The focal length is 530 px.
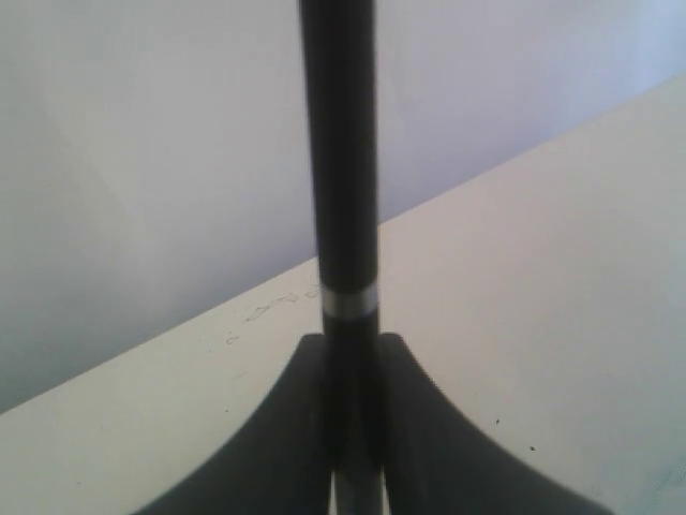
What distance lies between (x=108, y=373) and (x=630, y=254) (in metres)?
0.38

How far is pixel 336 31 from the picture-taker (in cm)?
6.9

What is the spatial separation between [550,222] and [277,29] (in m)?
0.25

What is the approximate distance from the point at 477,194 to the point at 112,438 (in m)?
0.32

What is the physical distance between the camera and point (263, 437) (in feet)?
0.26

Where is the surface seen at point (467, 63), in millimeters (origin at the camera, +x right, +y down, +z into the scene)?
(109, -148, 462)

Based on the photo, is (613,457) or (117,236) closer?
(613,457)

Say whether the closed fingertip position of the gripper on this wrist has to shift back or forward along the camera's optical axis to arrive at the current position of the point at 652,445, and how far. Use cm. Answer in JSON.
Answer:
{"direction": "forward", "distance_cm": 15.2}

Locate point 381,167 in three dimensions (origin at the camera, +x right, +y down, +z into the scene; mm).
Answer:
(36, -61, 489)

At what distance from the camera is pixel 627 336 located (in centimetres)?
31.6

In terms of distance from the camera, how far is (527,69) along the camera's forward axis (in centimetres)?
48.7

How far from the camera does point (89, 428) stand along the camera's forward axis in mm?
367

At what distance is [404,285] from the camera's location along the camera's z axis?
386 millimetres

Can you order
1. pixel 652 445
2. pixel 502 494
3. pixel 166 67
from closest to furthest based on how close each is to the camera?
pixel 502 494, pixel 652 445, pixel 166 67

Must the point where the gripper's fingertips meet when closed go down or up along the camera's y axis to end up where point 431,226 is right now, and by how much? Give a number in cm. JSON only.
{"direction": "up", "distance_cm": 3.9}

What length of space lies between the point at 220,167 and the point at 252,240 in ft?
0.26

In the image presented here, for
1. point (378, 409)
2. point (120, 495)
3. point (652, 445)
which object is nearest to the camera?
point (378, 409)

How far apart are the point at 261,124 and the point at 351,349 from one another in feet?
1.17

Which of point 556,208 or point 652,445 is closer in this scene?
point 652,445

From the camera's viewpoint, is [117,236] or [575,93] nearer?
[117,236]

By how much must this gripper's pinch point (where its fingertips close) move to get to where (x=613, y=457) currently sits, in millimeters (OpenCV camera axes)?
(137, 80, 152)

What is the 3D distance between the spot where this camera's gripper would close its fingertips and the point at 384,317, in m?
0.25

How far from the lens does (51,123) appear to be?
367mm

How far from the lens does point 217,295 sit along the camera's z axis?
0.50 meters

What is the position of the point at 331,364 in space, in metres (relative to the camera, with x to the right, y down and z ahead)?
(-0.002, 0.023, 0.094)

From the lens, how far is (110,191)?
410 mm

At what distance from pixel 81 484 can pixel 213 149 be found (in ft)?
0.81
